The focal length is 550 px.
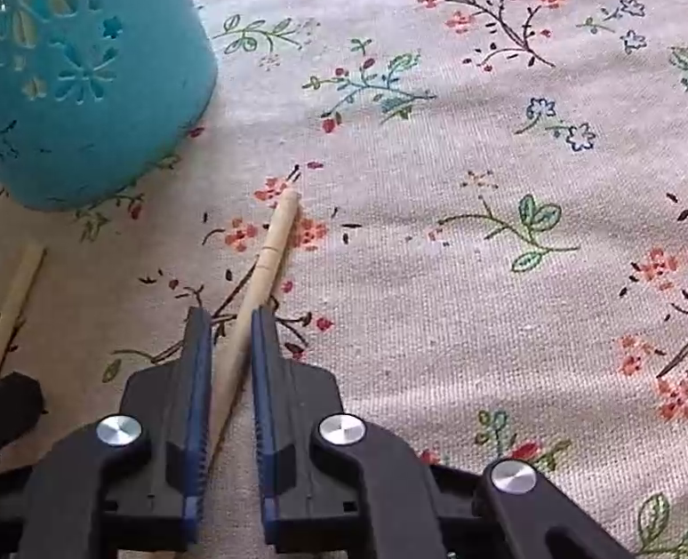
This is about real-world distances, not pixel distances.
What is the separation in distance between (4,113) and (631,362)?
0.173m

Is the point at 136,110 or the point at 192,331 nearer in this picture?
the point at 192,331

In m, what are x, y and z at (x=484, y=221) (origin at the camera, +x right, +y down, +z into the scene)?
(0.036, -0.014, 0.135)

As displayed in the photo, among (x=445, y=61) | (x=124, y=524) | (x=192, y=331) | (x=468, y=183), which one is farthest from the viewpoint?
(x=445, y=61)

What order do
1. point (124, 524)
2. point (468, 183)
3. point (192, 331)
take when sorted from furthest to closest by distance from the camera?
point (468, 183) → point (192, 331) → point (124, 524)

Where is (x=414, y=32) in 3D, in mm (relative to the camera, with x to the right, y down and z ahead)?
(27, -83, 173)

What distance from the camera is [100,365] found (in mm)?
140

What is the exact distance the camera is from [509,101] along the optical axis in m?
0.150

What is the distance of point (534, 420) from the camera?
0.354 ft

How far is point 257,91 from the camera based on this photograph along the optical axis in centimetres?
17.9

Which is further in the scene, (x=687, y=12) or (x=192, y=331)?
(x=687, y=12)

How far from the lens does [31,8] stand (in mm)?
109

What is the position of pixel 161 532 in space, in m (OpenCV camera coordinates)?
(-0.023, 0.036, 0.068)

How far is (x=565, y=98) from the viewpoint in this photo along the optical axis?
0.145 m

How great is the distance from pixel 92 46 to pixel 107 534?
0.126 meters

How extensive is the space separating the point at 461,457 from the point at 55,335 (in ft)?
0.392

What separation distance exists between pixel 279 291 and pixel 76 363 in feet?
0.207

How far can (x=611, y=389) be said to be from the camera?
4.18 inches

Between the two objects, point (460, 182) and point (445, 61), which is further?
point (445, 61)

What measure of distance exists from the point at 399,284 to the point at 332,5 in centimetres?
12.2

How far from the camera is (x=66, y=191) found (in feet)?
0.537

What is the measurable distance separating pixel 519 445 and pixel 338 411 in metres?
0.041

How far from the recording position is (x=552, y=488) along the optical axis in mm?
77
